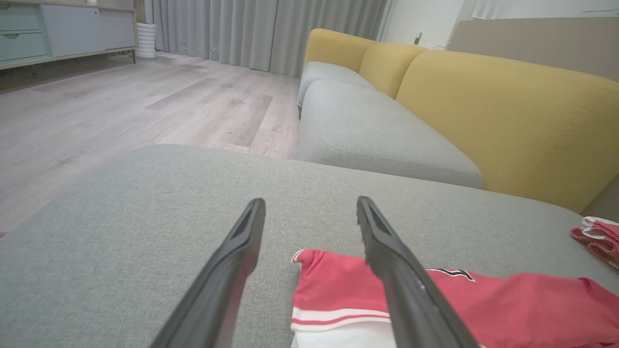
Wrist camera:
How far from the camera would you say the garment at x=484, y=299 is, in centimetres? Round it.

The z-distance from the camera to the garment at x=484, y=299 is 22 cm.

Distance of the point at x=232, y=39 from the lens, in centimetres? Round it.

The point at x=232, y=39 is at a depth of 331 cm.

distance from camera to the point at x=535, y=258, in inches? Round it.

The distance from the camera to the point at x=535, y=258 is 13 in.

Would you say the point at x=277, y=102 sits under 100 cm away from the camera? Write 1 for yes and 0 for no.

0

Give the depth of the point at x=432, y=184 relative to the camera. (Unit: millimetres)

In this image, the depth of the point at x=432, y=184 is roughly 496 mm.

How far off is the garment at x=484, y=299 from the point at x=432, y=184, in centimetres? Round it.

Taking depth into account, the point at x=432, y=184 and the garment at x=484, y=299 are 31 cm apart.

